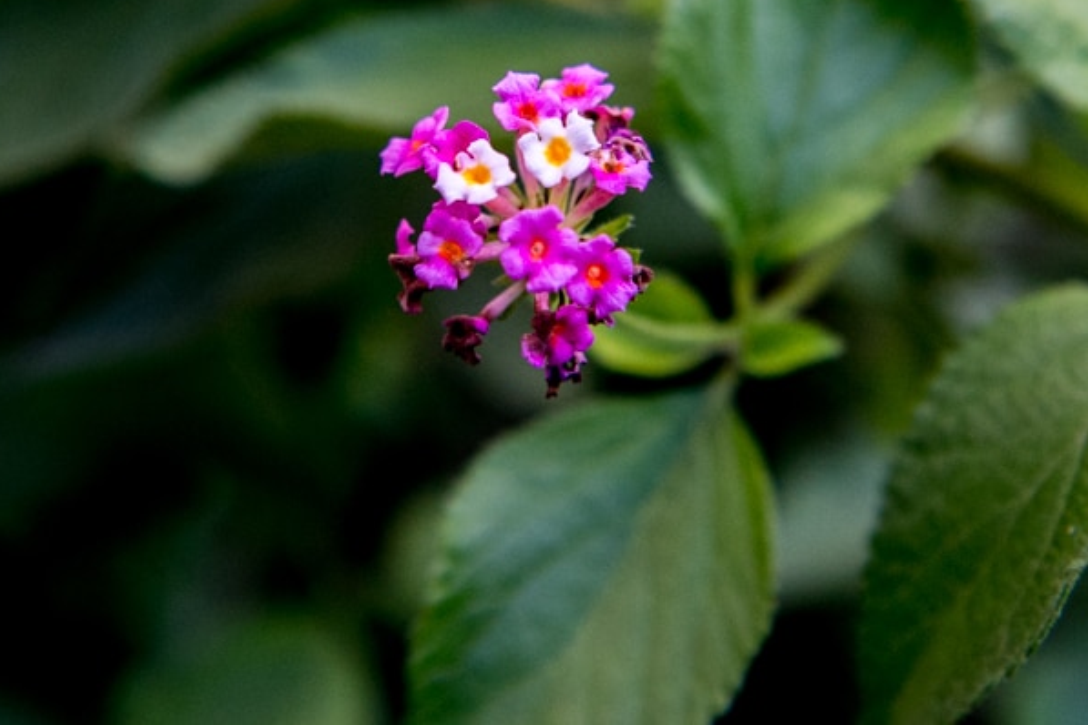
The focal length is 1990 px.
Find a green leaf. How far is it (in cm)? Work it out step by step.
Position in the image: (387, 79)
Edges: (121, 137), (642, 24)
Apparent size = √((642 - 121)² + (137 - 24)²) = 533 px
True size ≈ 6.0 cm
Depth = focal length · true size / apparent size = 1990 · 6.0 / 533 = 22.4 cm
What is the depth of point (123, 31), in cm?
28.1
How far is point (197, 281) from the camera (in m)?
0.27
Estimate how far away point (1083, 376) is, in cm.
17.1
